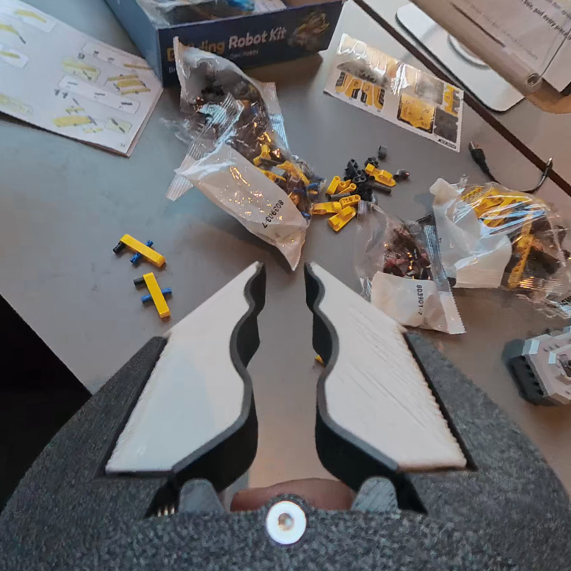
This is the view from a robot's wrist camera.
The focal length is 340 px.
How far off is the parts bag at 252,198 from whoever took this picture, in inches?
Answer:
11.5 inches
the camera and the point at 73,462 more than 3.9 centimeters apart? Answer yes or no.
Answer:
yes
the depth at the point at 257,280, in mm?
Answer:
127 millimeters
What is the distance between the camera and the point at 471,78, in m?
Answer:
0.524 meters
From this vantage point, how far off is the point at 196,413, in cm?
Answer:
7.2 centimeters
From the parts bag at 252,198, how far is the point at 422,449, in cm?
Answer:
25.6 centimeters
